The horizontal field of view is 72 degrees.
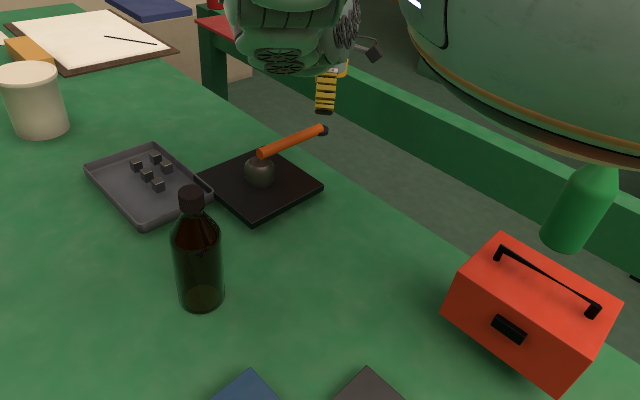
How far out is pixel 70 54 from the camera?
1220mm

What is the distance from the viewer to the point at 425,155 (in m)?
1.39

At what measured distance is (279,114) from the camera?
2.85 metres

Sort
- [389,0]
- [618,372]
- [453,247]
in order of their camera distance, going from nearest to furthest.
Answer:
[618,372] < [453,247] < [389,0]

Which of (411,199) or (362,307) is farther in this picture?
(411,199)

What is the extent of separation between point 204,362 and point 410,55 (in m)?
3.82

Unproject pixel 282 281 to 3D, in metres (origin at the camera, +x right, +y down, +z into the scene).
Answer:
(-0.059, 0.128, 0.685)

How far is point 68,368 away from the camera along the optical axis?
1.786 ft

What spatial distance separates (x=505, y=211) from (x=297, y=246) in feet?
6.03

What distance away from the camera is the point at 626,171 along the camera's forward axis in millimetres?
2726

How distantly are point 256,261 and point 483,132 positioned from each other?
849mm

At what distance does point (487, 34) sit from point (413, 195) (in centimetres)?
211.6

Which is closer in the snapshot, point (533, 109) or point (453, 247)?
point (533, 109)

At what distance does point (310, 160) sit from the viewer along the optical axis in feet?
3.13

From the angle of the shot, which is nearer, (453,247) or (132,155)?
(453,247)

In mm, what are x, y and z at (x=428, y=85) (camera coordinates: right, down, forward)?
(858, -906, 3457)

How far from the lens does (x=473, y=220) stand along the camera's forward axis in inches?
86.66

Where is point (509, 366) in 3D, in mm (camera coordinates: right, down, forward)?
(264, 232, 608)

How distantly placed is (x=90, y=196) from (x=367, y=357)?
0.57 meters

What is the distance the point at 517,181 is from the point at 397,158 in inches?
54.69

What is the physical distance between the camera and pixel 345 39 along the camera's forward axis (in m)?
0.50

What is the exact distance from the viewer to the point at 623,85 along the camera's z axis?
20.8 cm

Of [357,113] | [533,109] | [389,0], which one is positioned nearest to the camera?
[533,109]
